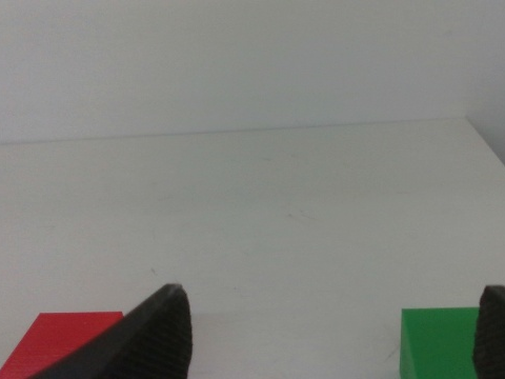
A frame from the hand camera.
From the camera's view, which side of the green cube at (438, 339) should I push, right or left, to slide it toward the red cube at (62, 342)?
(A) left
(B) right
(B) right
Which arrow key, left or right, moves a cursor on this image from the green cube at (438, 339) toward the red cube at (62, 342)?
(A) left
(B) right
(A) left
